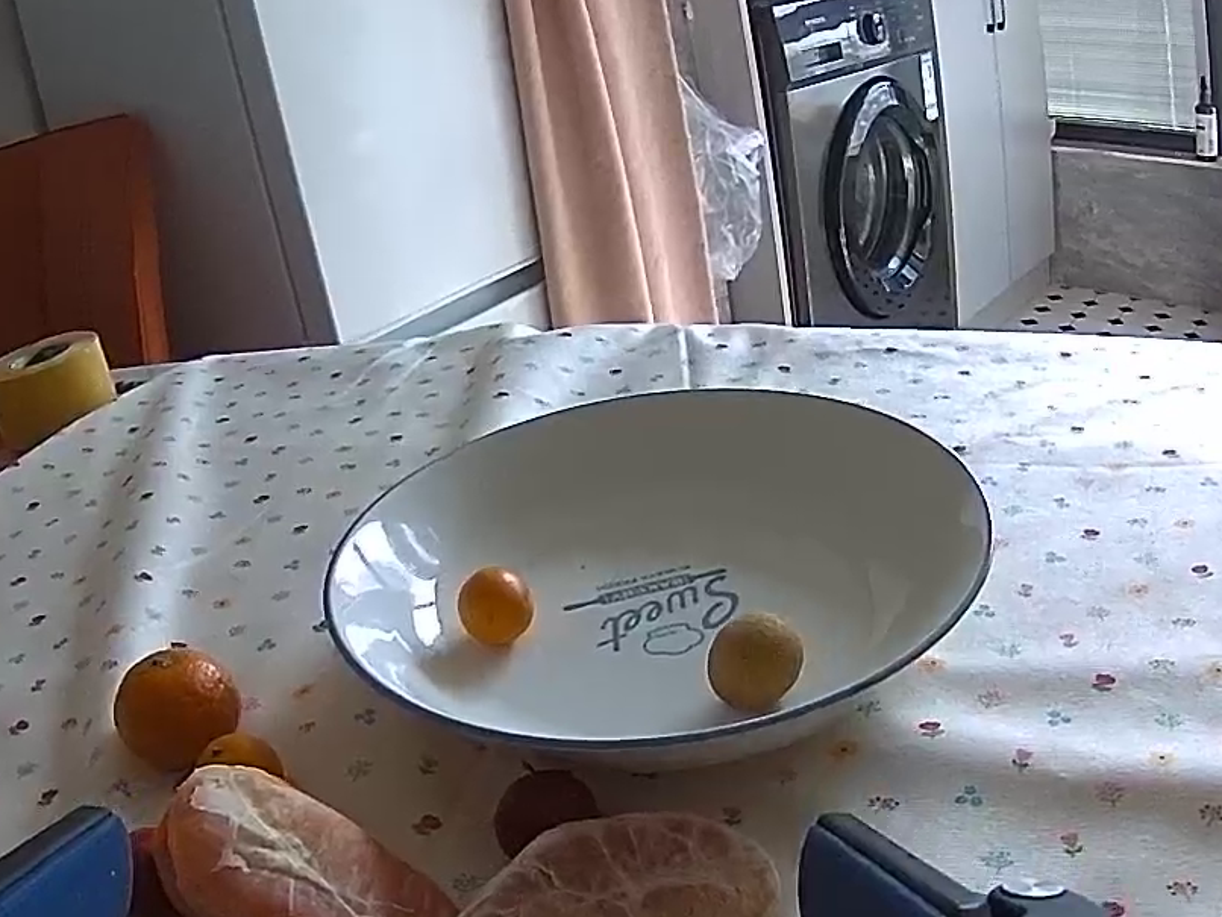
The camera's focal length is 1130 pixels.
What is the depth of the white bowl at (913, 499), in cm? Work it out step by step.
True size ≈ 19.6 cm
Edges: (323, 625), (992, 538)
Size in the image = √((992 − 323)² + (625 − 538)²) = 675 px
Depth = focal length × true size ÷ size in the image = 1130 × 19.6 ÷ 675 = 32.8 cm
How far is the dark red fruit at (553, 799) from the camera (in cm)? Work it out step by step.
True size ≈ 2.5 cm
Edges: (495, 826), (587, 784)
Size in the image = √((587 − 495)² + (826 − 784)²) = 101 px
Depth = focal length × true size ÷ size in the image = 1130 × 2.5 ÷ 101 = 28.0 cm
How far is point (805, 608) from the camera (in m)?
0.342
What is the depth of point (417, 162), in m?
1.198
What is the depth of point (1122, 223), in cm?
234.6
